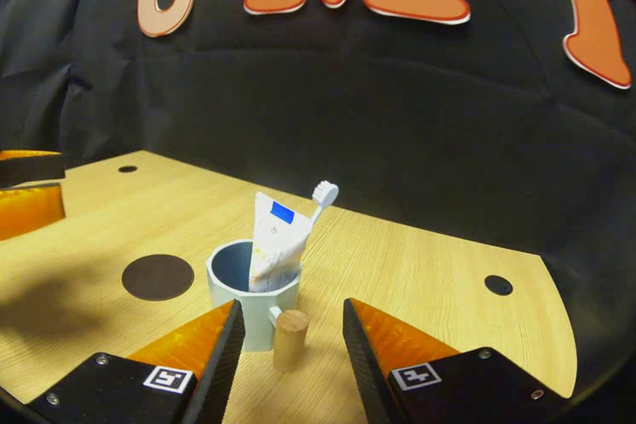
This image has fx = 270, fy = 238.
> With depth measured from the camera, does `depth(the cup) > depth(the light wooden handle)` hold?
Yes.
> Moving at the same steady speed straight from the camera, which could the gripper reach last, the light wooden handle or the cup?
The cup.
